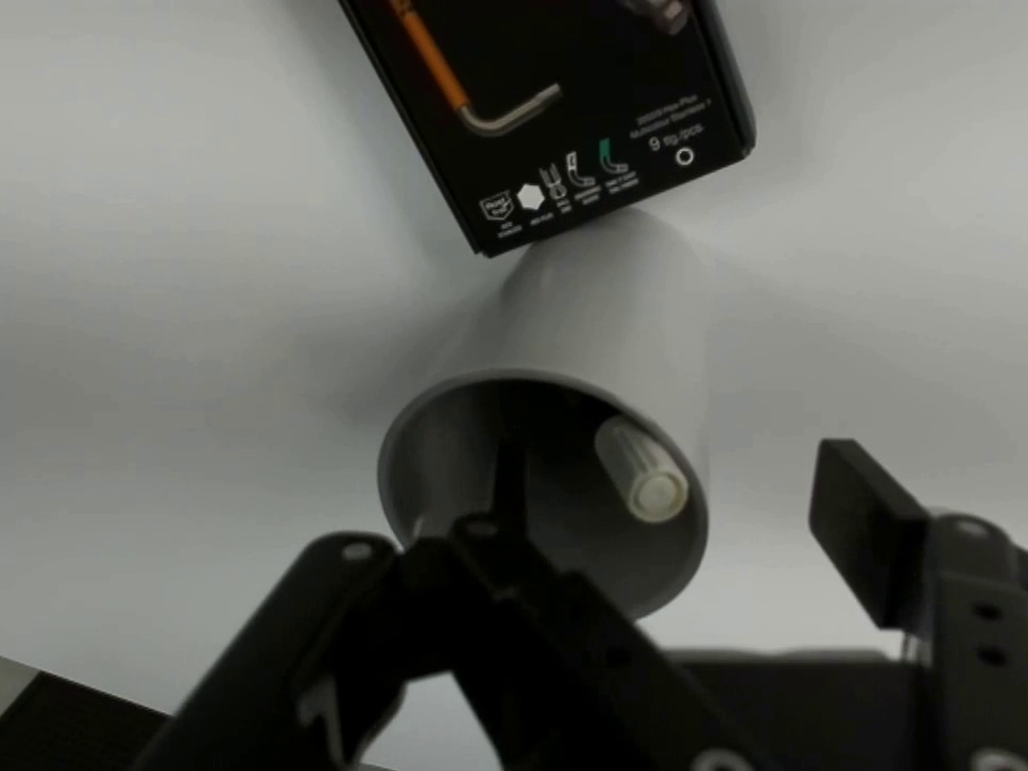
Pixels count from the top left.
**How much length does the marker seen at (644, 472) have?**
1.1 inches

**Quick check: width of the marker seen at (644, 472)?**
0.5 inches

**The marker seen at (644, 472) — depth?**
6.6 inches

